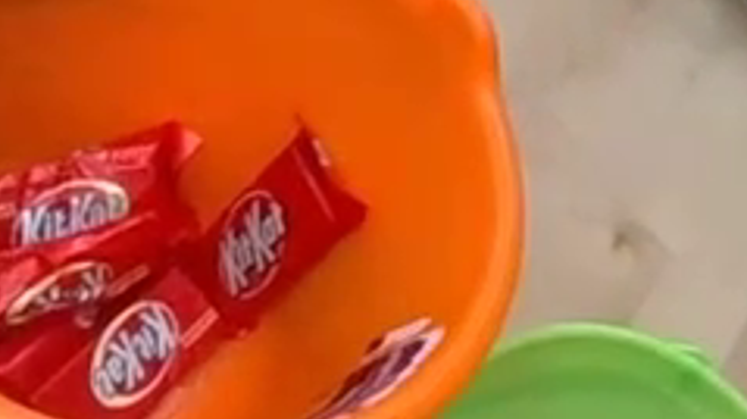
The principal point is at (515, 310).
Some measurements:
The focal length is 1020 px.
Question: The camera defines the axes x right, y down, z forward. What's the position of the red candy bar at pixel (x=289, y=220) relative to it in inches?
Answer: (-2.7, -1.1, 12.3)

